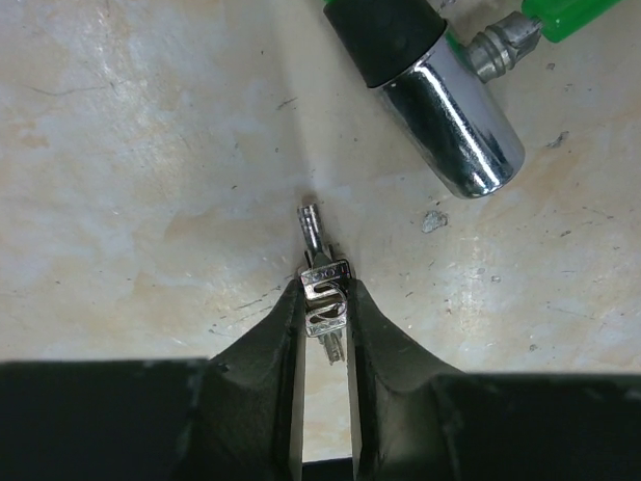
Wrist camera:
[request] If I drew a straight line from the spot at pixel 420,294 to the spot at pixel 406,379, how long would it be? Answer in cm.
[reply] 9.3cm.
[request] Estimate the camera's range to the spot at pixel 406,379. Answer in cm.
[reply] 6.6cm.
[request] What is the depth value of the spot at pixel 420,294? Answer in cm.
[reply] 15.6cm.
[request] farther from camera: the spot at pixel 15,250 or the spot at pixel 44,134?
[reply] The spot at pixel 15,250.
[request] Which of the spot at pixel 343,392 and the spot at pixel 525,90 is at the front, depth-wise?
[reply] The spot at pixel 525,90.
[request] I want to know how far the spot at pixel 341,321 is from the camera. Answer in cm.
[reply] 14.4cm.
